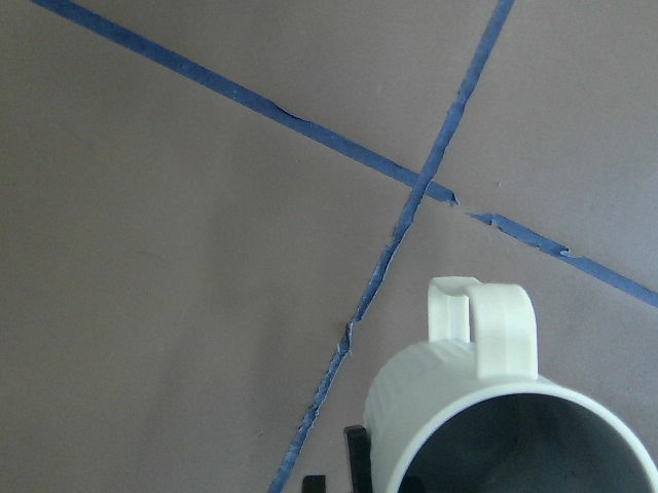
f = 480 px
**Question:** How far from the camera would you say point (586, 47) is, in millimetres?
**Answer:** About 326 millimetres from the camera.

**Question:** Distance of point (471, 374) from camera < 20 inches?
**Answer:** Yep.

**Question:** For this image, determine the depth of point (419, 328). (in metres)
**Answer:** Looks like 0.342 metres.

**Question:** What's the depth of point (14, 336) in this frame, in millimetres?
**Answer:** Maybe 299 millimetres.

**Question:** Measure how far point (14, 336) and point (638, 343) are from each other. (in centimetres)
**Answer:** Straight line: 44.8 centimetres.

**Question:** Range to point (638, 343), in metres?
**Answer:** Roughly 0.375 metres.

